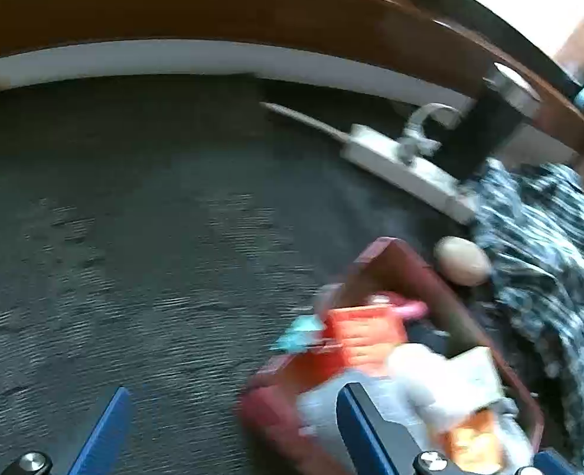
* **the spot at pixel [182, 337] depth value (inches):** 10
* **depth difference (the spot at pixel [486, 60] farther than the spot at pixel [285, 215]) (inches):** 8
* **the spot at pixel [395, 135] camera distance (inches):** 20
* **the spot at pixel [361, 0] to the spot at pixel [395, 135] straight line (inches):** 8
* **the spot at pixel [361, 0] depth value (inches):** 16
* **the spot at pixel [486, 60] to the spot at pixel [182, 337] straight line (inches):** 27
